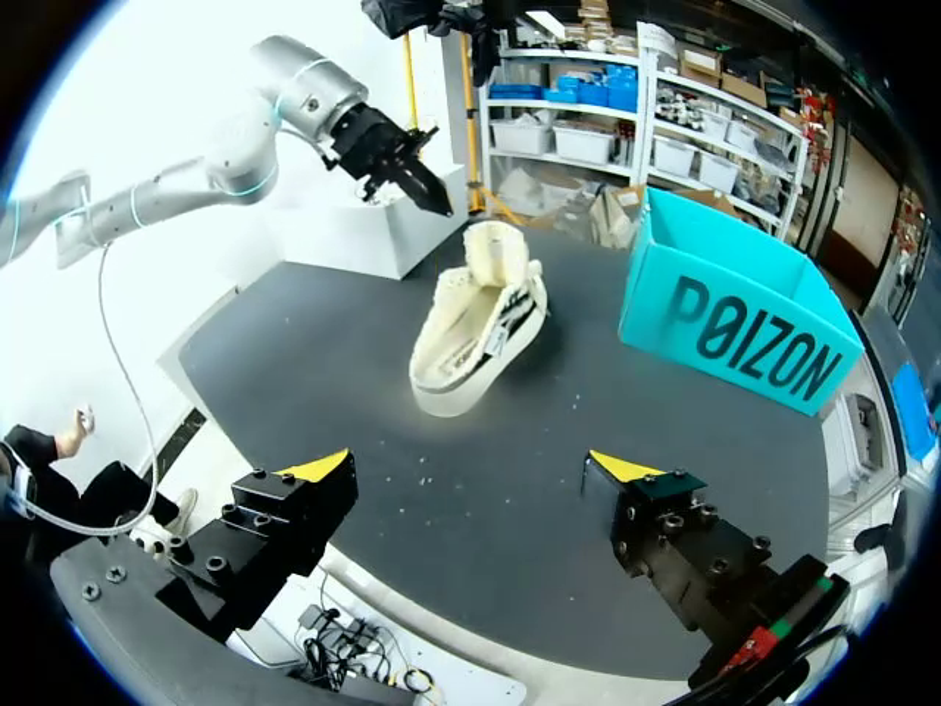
Moving the teal shoebox horizontally to reach the shoe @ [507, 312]: right or left? Return JSON. -> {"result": "left"}
Estimate the width of the shoe: is it above 0.05 metres? Return JSON. -> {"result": true}
left or right: which way does the teal shoebox go to reach the insole? Return JSON. -> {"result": "left"}
